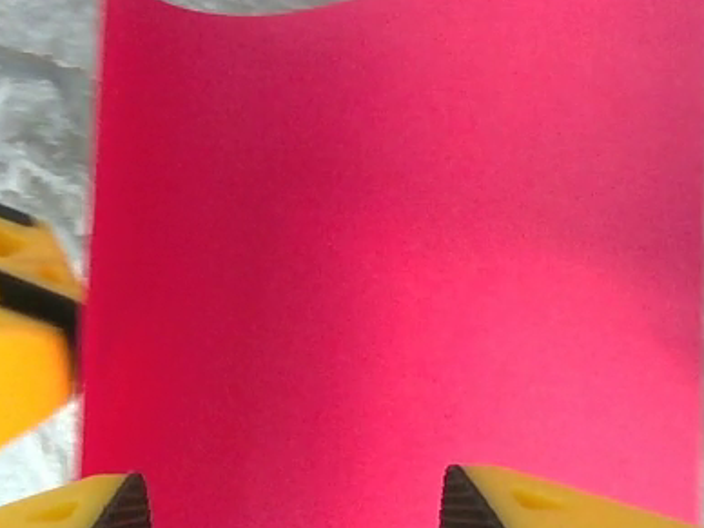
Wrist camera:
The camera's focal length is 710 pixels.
From where the picture was taken, pixel (599, 86) is about 12.6 cm away.
The photo places the paper at pixel (412, 216) at a depth of 15.1 cm.
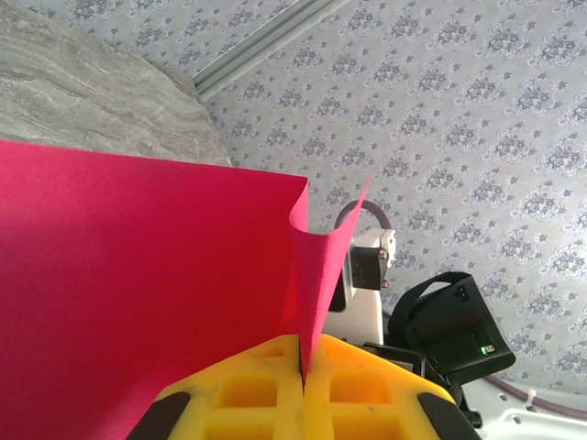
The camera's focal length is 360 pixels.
From where the picture was taken, pixel (524, 178) is about 58.6 cm away.
The photo places pixel (469, 379) at a depth of 26.4 cm.
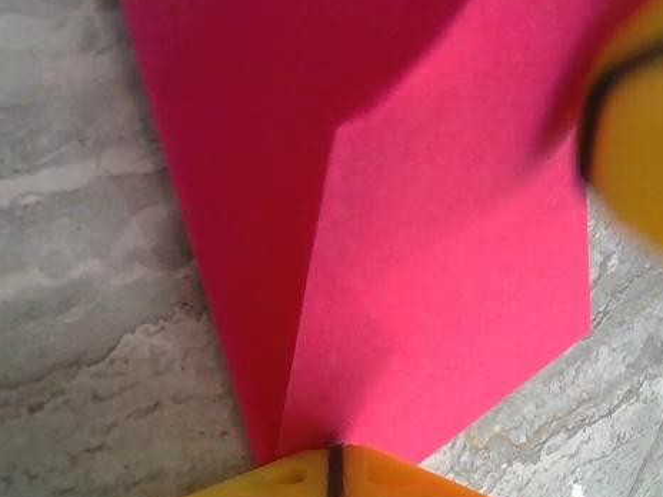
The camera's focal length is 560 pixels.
From where the picture was taken, pixel (117, 232) is about 6.7 cm away.
The photo places pixel (243, 354) at a depth of 7.6 cm.
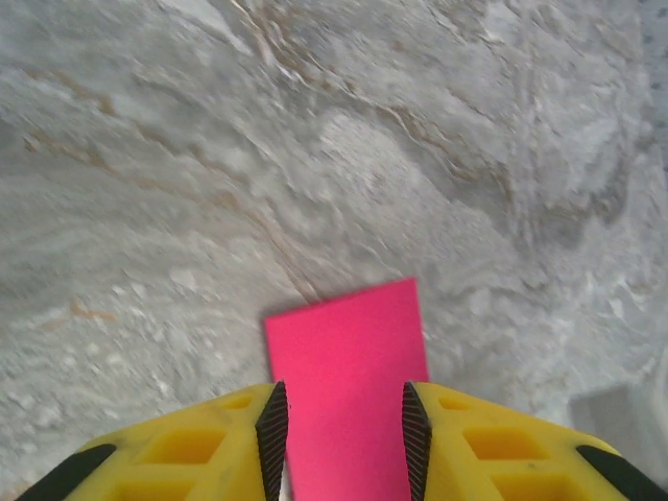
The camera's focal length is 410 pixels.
From where the picture was taken, the paper at pixel (350, 355) is about 19.5 cm away.
The photo places pixel (567, 419) at a depth of 32.5 cm.
